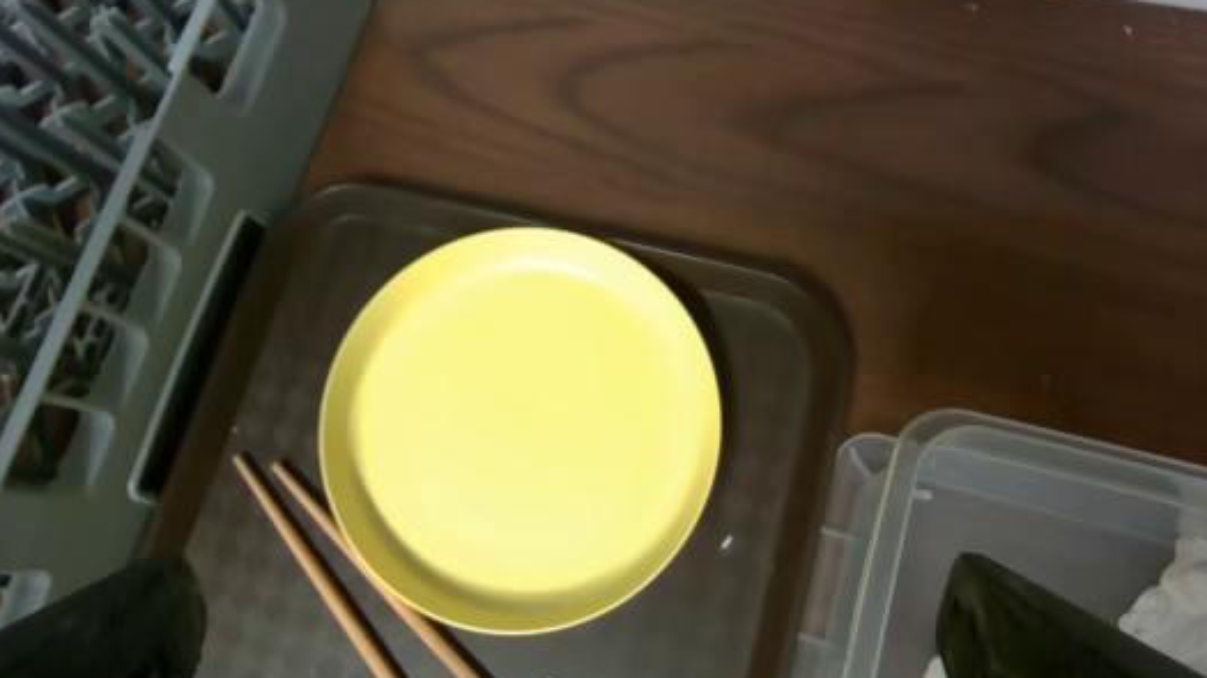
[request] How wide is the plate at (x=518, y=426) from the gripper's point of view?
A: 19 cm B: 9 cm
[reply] A
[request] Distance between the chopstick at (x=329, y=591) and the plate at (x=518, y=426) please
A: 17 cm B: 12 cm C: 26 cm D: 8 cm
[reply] B
